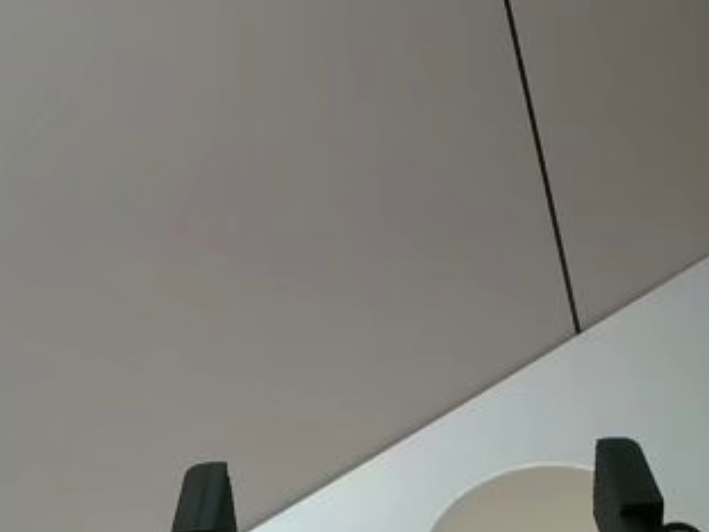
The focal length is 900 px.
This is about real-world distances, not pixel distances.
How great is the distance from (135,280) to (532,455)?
0.25m

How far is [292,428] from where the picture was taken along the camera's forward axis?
21.42 inches

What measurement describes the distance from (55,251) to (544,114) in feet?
1.02

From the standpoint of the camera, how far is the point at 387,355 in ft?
1.85

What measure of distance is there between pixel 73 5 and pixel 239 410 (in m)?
0.24

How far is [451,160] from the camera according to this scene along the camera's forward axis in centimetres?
54.8

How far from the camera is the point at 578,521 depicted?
0.35 meters

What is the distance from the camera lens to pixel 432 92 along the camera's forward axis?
53.0 cm

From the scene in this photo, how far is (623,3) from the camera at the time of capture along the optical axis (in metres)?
0.58

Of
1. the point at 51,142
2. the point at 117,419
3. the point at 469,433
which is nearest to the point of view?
the point at 51,142

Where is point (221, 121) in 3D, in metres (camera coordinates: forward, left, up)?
(0.474, 0.071, 0.077)

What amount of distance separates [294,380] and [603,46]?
296 millimetres

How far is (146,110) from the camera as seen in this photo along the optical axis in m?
0.45

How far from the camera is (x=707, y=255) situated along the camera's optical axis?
2.235ft

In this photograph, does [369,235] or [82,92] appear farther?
[369,235]

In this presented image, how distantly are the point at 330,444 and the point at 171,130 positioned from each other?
0.717ft

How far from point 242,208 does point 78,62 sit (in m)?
0.12

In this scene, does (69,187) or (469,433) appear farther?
(469,433)

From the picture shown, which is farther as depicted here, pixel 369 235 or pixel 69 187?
pixel 369 235

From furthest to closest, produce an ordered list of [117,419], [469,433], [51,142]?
[469,433]
[117,419]
[51,142]

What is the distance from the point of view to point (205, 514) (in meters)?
0.17

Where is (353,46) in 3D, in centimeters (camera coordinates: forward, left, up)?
(49.7, 0.1, 12.4)

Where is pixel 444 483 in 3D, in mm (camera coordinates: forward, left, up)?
(537, -53, -126)
